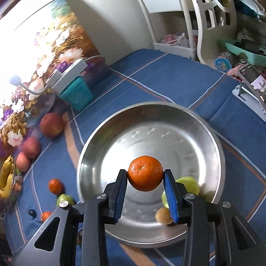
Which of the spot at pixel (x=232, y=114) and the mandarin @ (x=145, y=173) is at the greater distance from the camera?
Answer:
spot at pixel (x=232, y=114)
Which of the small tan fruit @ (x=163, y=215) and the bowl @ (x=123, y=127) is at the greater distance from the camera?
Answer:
bowl
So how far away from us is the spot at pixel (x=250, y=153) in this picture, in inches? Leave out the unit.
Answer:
5.4
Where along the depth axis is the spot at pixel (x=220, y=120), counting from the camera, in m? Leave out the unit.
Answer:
0.190
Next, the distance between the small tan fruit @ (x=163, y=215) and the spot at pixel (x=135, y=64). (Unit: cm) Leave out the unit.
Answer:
44.1
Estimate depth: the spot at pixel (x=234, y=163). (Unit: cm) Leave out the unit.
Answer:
14.4
